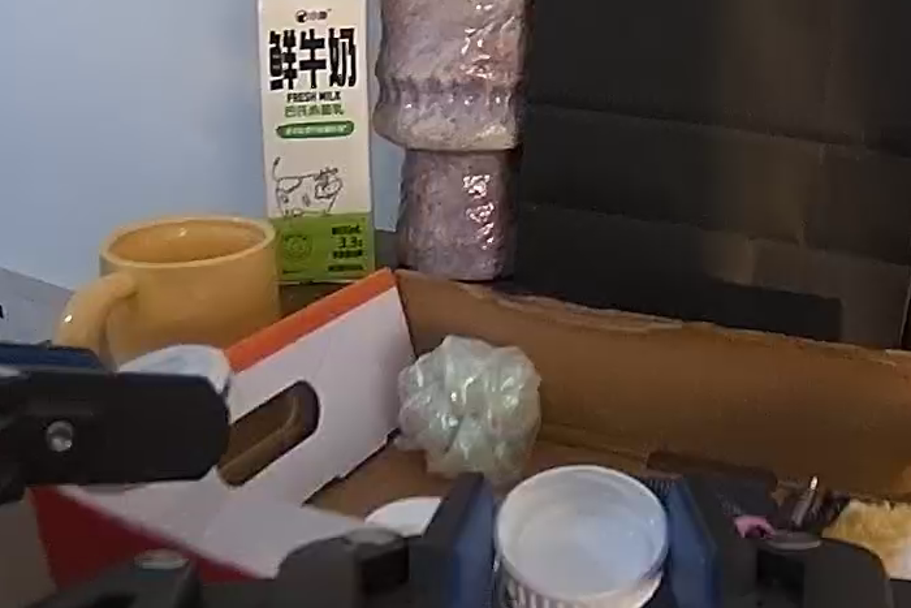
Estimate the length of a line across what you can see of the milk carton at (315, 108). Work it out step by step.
Real size ≈ 7.1 cm
Opposite edges: (261, 111), (367, 107)
Size in the image = √((367 - 261)² + (111 - 107)²) = 106 px
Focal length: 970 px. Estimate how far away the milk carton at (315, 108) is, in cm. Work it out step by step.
Distance = focal length × real size / size in the image = 970 × 7.1 / 106 = 65.0 cm
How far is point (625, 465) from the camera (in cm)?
42.6
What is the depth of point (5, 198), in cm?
107.6
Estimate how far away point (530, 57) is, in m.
0.608
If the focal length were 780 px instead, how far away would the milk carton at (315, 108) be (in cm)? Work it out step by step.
Distance = focal length × real size / size in the image = 780 × 7.1 / 106 = 52.2 cm
